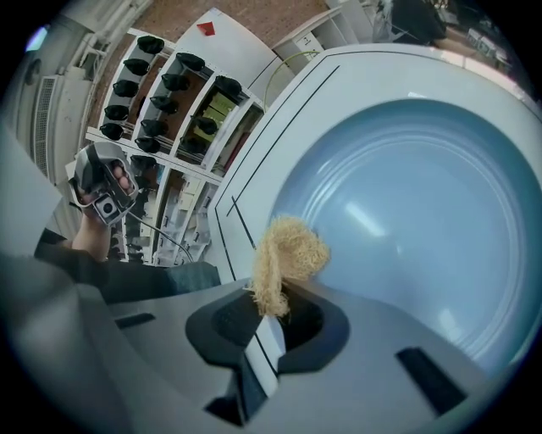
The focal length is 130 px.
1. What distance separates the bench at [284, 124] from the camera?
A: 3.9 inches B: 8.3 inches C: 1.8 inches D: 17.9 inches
B: 8.3 inches
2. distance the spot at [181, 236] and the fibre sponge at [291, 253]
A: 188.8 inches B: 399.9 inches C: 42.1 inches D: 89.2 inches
D: 89.2 inches
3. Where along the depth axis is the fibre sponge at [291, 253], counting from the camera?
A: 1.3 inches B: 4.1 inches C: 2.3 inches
B: 4.1 inches
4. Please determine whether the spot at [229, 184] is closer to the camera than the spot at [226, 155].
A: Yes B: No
A: Yes
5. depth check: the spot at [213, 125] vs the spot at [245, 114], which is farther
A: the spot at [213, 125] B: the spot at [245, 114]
B: the spot at [245, 114]
